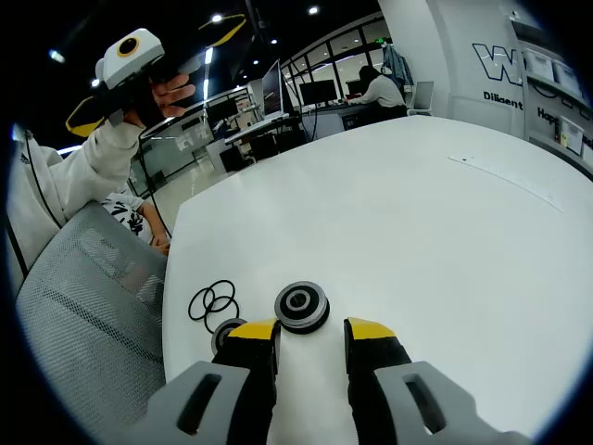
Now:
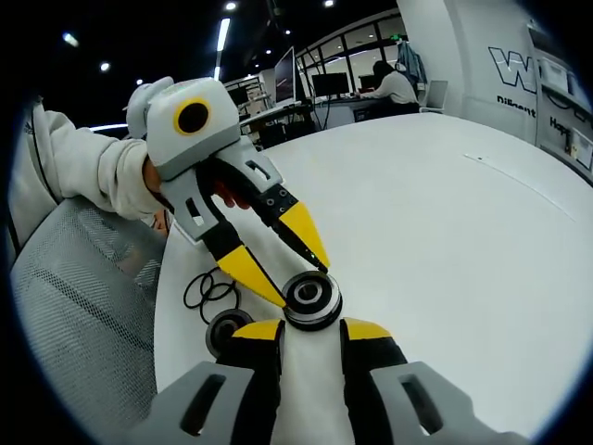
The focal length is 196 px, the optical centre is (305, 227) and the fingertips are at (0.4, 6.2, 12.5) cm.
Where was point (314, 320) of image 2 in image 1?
[304, 324]
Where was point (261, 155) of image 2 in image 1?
[254, 167]
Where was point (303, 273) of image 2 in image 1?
[294, 284]
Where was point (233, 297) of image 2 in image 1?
[234, 308]
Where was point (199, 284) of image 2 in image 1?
[202, 297]
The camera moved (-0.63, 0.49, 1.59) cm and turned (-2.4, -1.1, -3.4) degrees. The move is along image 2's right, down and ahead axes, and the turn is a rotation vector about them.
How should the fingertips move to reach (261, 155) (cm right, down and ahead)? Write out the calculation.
Same point in image 1: (254, 167)
Lens distortion: too large to triangulate
Depth by eye: about 14.7 cm
Right of the camera: about -3.5 cm
Down from the camera: about -5.8 cm
From the fingertips = (right, down, depth) - fingertips = (-3.5, -5.8, 14.7) - (0.4, 6.2, 12.5) = (-3.9, -12.0, 2.2) cm
Between the fingers? no
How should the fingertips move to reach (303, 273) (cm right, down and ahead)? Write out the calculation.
Same point in image 1: (294, 284)
Lens distortion: small
With the camera's turn undone = (294, 284) rotated by (2.4, 1.1, 3.4) degrees = (295, 275)
Parallax in x = 295 - 303 = -8 px, too small to triangulate
Depth by eye: about 13.8 cm
Right of the camera = (x - centre x) * depth / focal length = (303 - 305) * 13.8 / 196 = -0.1 cm
Down from the camera = (y - centre y) * depth / focal length = (273 - 227) * 13.8 / 196 = 3.2 cm
From the fingertips = (right, down, depth) - fingertips = (-0.1, 3.2, 13.8) - (0.4, 6.2, 12.5) = (-0.5, -3.0, 1.3) cm
Between the fingers? no
